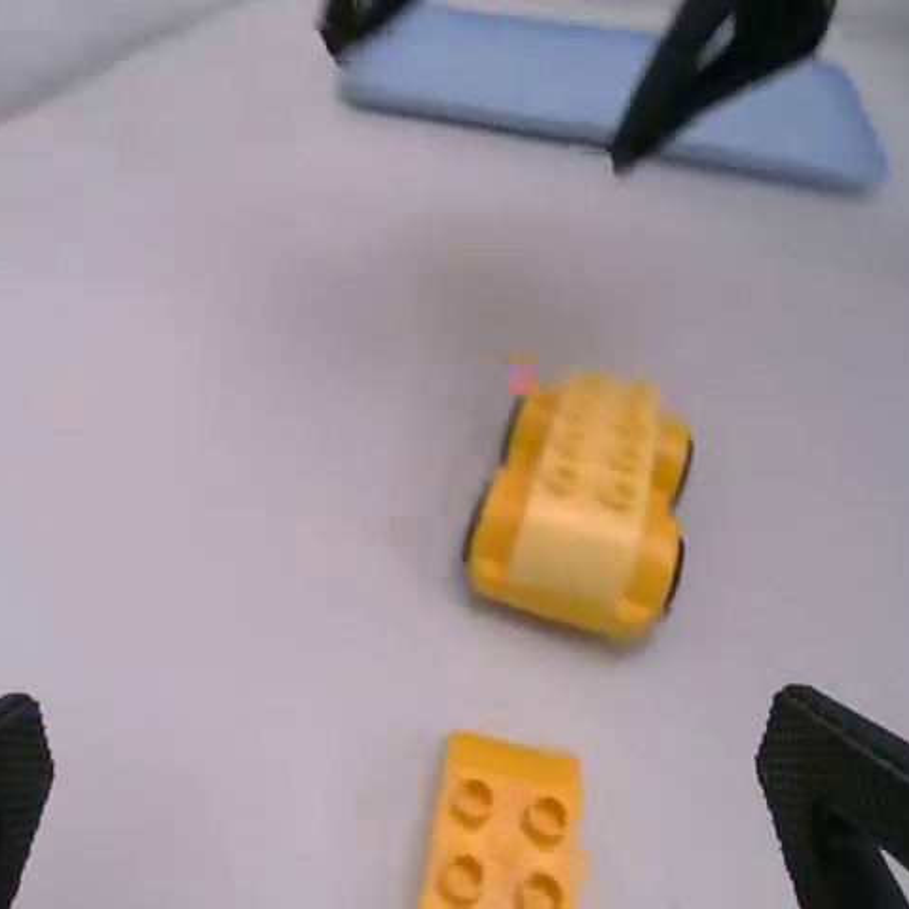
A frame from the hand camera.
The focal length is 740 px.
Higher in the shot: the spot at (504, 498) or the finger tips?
the spot at (504, 498)
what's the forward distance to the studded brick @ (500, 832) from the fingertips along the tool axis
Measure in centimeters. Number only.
4.2
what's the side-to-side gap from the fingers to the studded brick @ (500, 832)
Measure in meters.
0.021 to the right
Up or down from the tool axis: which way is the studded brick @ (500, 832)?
down
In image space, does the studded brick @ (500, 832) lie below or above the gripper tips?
below
